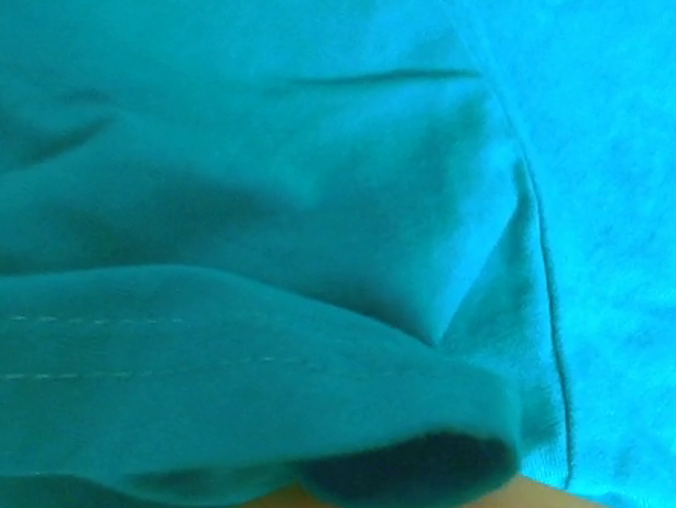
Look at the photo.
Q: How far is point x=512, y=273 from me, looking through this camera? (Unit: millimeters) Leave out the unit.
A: 110
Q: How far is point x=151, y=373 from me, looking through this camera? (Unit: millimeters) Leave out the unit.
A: 81
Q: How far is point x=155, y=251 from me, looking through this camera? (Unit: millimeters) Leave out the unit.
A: 95
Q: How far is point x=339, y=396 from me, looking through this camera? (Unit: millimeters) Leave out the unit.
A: 77
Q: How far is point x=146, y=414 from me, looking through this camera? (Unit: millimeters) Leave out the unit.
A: 79
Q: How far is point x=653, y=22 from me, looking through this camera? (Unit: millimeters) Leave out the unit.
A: 123
